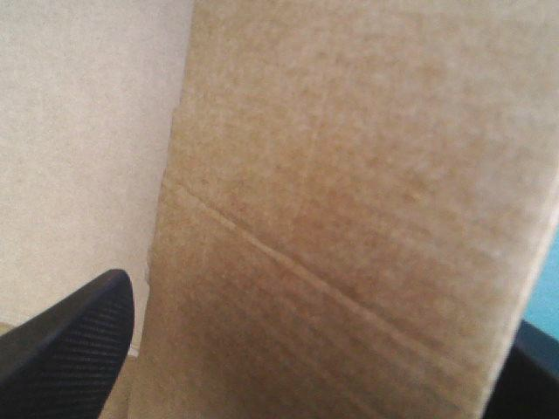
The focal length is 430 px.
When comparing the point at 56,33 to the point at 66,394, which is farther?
the point at 56,33

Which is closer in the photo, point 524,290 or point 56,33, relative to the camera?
point 524,290

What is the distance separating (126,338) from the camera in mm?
117

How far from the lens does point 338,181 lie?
0.083 meters

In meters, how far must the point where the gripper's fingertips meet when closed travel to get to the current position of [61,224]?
0.117

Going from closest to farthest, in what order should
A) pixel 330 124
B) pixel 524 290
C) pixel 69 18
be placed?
pixel 524 290 < pixel 330 124 < pixel 69 18

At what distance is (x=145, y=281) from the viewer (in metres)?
0.189

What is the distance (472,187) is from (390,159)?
0.014 metres

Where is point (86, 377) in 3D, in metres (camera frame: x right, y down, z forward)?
(-0.043, 0.042, 0.096)

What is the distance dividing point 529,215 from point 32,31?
188 mm

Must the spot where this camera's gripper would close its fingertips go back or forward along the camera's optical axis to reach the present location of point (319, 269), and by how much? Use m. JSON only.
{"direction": "back", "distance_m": 0.036}

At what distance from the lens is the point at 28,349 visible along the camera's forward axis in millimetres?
78

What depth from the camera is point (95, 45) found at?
0.174 m

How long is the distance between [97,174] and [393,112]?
145mm

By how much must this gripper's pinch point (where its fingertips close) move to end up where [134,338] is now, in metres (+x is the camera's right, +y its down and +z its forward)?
(-0.065, 0.034, 0.069)

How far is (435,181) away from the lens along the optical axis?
0.231 ft

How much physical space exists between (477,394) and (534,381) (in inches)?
0.70

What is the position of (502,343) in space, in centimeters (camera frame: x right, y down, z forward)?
(3.3, 2.3, 6.5)

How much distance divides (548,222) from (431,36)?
0.034 meters

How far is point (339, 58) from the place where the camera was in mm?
82

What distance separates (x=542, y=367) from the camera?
0.076 m

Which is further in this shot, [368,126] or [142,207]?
[142,207]

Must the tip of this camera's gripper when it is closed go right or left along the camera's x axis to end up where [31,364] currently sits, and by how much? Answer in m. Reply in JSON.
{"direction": "left", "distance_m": 0.044}

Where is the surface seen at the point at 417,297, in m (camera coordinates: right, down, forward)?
(0.024, 0.018, 0.073)

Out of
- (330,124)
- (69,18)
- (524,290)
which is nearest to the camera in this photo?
(524,290)

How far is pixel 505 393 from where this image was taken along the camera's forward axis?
86 millimetres

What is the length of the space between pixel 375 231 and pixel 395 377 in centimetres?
2.6
